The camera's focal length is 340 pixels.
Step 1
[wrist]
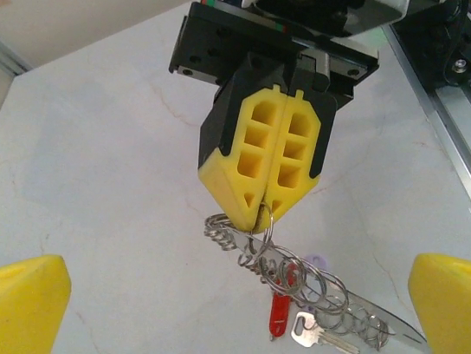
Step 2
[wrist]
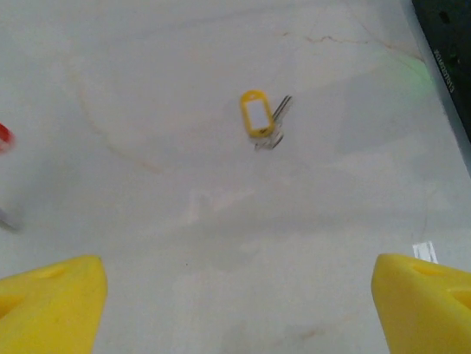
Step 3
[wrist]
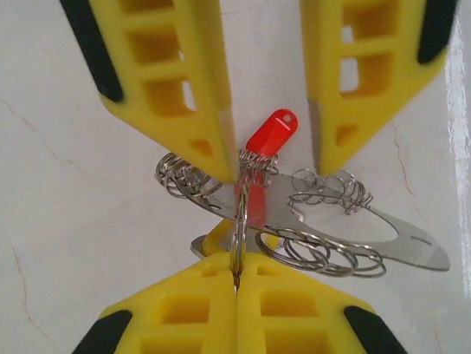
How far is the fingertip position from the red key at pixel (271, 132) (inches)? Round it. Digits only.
6
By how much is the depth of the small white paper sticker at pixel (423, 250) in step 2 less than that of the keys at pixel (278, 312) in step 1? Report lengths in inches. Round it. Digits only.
3
